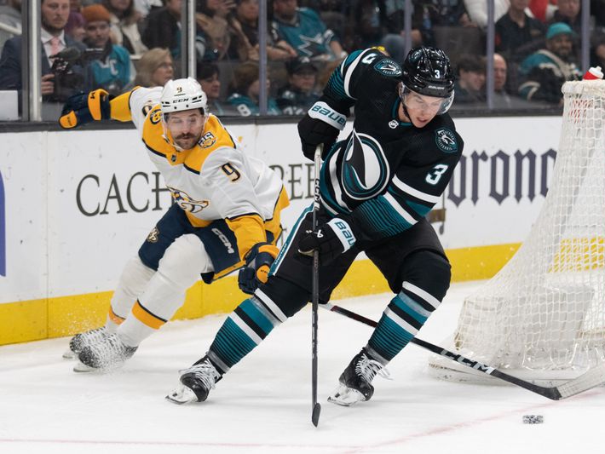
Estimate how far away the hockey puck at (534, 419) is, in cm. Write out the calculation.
Edges: (522, 419), (544, 419)
True size ~ 5.9 cm
Size in the image = 544 - 522 = 22 px
Focal length ~ 2630 px
Depth = focal length * true size / size in the image = 2630 * 5.9 / 22 = 705.3 cm
